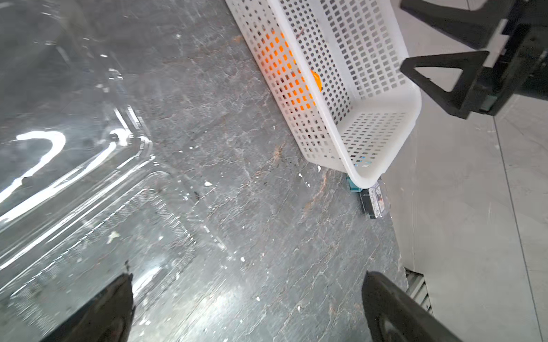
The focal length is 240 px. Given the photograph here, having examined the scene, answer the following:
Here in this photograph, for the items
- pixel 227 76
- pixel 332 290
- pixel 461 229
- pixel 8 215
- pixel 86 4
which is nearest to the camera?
pixel 8 215

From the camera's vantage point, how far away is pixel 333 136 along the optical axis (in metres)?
0.280

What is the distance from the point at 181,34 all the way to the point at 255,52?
0.335ft

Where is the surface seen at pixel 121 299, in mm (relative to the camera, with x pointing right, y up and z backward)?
(-56, -44, -83)

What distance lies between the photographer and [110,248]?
0.219 meters

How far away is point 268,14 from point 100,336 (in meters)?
0.290

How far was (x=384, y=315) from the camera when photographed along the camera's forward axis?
90 mm

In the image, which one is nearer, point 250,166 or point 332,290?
point 250,166

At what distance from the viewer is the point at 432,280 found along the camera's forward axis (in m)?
0.624

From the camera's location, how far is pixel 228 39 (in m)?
0.316

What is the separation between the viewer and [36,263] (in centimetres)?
18.5

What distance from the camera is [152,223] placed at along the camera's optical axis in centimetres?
24.4

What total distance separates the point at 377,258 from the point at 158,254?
16.96 inches

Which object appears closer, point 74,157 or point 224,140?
point 74,157

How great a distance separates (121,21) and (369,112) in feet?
1.390

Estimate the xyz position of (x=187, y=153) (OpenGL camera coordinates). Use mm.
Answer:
(-104, 20, -272)

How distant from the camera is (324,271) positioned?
410mm

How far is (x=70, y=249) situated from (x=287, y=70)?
0.943 feet

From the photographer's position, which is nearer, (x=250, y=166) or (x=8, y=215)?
(x=8, y=215)

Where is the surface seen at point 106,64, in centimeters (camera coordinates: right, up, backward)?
(-17.4, 10.4, -22.1)

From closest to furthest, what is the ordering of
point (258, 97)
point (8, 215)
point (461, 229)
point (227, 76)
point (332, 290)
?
point (8, 215), point (227, 76), point (258, 97), point (332, 290), point (461, 229)

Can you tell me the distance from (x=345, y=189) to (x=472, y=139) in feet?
0.813

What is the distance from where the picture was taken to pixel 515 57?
0.637 ft
